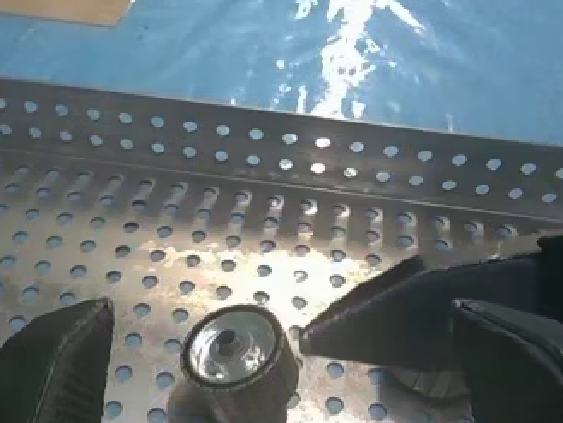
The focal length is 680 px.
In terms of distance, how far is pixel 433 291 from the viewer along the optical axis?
153mm

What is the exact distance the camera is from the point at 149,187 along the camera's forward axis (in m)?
0.31

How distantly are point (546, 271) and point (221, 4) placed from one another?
0.35 metres

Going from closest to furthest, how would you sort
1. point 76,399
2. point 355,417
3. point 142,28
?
point 76,399 < point 355,417 < point 142,28

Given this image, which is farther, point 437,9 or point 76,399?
point 437,9

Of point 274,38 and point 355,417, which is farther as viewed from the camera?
point 274,38

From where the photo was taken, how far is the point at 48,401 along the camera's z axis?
7.1 cm

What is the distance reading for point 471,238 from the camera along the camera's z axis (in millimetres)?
296

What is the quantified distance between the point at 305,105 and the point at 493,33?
6.19 inches

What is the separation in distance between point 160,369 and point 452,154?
156 millimetres

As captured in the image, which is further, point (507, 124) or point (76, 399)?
point (507, 124)

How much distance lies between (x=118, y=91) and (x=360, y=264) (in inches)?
5.01

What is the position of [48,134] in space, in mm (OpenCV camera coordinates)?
(-109, -37, 308)

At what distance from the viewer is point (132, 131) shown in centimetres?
30.4

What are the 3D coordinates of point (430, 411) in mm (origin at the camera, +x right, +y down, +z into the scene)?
(51, 68, 231)

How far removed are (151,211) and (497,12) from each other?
30.0 cm

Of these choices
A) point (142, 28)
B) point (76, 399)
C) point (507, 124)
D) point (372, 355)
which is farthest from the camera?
point (142, 28)

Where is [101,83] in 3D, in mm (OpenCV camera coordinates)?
(-97, -70, 363)

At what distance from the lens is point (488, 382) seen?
9.5 centimetres

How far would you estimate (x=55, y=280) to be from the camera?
257mm

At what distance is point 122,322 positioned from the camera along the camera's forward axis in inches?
9.62

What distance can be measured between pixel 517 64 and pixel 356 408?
272mm

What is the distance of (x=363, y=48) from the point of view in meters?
0.42
